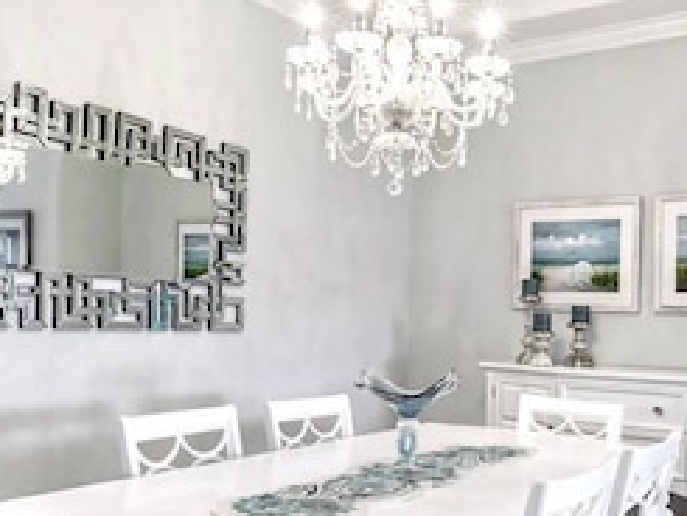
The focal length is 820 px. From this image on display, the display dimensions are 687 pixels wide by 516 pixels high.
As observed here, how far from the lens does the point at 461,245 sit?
4.70 m

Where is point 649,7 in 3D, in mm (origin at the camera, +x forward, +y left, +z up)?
(3969, -1473, 1182)

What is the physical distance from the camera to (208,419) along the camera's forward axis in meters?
2.63

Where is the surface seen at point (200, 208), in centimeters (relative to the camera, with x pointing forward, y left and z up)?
(359, 59, 19)

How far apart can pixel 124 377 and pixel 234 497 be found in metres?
1.38

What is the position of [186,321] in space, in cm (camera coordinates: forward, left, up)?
(349, 64, -28)

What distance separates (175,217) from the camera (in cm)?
348

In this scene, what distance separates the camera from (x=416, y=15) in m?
2.63

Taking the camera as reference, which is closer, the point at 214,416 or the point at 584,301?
the point at 214,416

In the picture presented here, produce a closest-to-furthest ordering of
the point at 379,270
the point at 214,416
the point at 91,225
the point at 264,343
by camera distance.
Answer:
the point at 214,416
the point at 91,225
the point at 264,343
the point at 379,270

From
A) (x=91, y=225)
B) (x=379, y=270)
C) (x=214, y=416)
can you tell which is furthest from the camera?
(x=379, y=270)

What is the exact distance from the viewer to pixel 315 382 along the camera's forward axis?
13.5 ft

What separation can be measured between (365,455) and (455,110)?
3.85ft

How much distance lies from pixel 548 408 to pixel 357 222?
1.69 metres

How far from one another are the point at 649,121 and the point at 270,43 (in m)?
1.90

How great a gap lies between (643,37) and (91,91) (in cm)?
266

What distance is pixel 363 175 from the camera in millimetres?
4576

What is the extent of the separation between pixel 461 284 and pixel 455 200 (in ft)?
1.60

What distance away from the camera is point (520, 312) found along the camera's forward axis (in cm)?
443

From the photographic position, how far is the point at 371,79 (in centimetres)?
264

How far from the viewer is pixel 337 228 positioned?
4.38 m

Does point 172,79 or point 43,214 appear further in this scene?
point 172,79

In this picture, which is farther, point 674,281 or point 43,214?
point 674,281
